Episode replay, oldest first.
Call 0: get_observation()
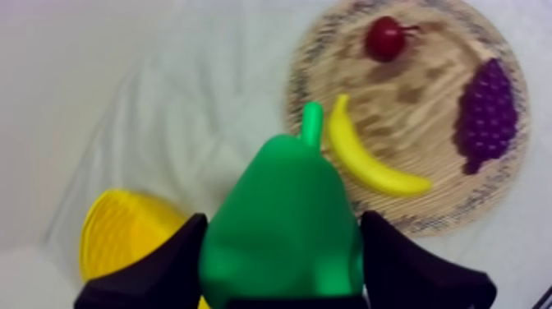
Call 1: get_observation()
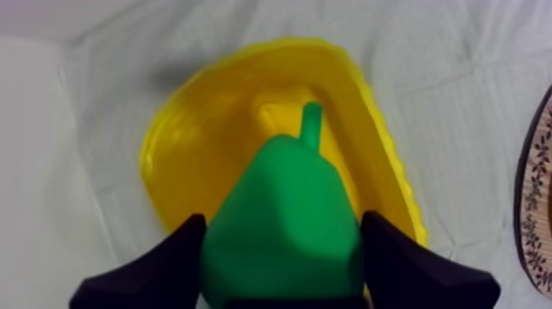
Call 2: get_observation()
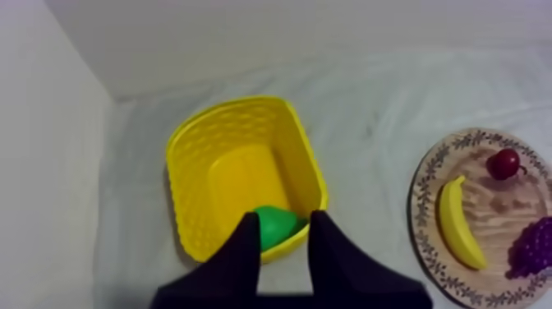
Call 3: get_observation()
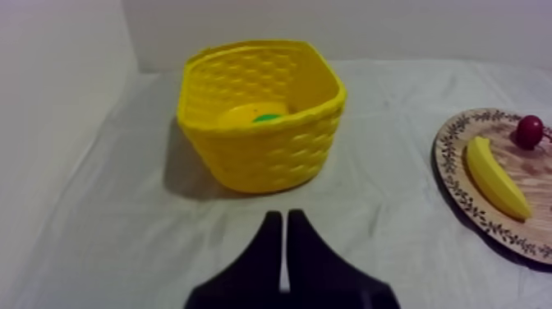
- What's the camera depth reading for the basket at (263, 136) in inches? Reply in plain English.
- The estimated depth of the basket at (263, 136) from the camera is 12.3 inches.
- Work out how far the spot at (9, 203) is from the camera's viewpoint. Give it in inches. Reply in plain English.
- The distance between the lens and the spot at (9, 203) is 11.8 inches.
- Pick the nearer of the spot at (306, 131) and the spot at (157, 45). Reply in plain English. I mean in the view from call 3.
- Between the spot at (306, 131) and the spot at (157, 45), the one that comes first in depth is the spot at (306, 131).
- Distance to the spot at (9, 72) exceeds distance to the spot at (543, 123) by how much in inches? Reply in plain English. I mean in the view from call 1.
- Taking the spot at (543, 123) as the reference, the spot at (9, 72) is farther away by 2.1 inches.
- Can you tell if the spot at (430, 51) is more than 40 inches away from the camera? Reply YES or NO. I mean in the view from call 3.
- NO
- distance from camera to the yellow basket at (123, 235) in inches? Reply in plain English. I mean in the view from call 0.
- Looking through the camera, the yellow basket at (123, 235) is about 18.9 inches away.
